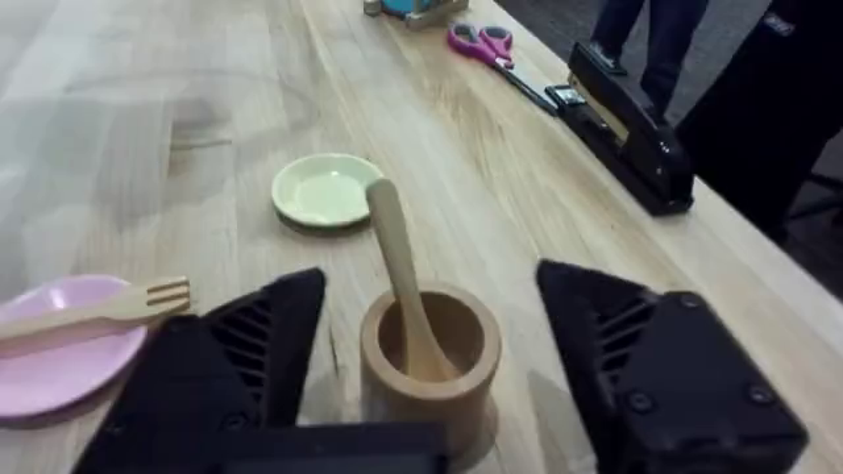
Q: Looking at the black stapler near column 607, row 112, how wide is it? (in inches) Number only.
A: 2.2
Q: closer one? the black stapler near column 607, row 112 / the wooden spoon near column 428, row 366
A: wooden spoon
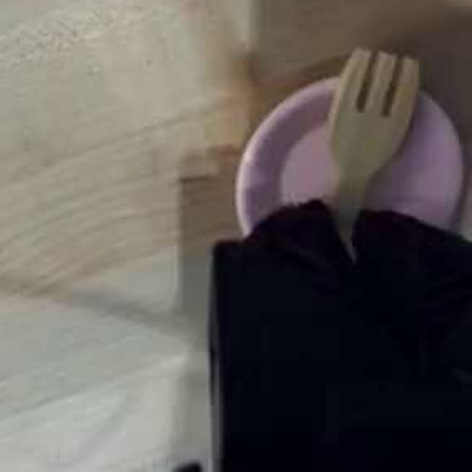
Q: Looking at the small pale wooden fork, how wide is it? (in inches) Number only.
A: 0.9
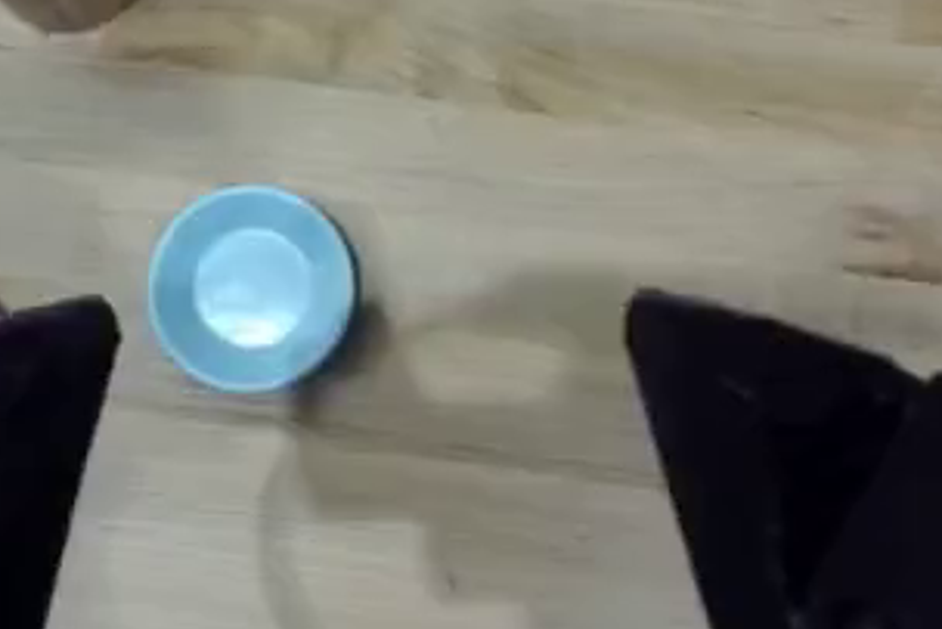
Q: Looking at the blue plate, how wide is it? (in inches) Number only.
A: 3.1
